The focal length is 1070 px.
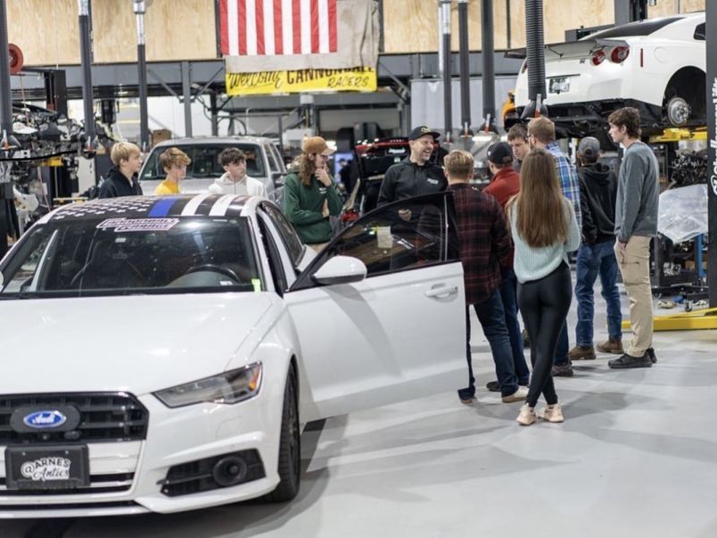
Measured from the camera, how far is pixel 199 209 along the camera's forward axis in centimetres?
547

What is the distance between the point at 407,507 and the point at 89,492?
1369mm

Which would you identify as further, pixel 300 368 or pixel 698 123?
pixel 698 123

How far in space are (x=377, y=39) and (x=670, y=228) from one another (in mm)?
12774

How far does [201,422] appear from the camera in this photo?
13.2ft

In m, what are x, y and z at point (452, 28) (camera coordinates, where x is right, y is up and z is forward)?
(2.01, 5.12, 22.77)

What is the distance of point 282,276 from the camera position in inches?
202

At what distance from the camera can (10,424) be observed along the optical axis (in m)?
4.00

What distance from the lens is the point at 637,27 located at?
11.5 m

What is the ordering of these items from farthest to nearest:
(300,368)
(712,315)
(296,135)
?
(296,135) → (712,315) → (300,368)

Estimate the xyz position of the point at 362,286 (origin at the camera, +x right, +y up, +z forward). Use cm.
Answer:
(2, -9, 513)

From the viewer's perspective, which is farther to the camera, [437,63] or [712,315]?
[437,63]

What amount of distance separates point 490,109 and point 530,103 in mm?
5996

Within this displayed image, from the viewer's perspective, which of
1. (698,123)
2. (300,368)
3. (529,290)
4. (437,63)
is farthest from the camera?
(437,63)

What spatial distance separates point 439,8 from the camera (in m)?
20.4

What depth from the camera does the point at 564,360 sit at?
727 centimetres

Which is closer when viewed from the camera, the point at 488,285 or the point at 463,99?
the point at 488,285

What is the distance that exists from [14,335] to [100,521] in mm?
869

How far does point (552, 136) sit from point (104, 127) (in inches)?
573

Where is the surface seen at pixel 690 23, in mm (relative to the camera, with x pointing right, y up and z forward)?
(3472, 2563, 11116)

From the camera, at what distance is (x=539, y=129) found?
21.9ft

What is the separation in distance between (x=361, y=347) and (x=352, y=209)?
10.4 meters

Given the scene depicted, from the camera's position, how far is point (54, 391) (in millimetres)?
3975
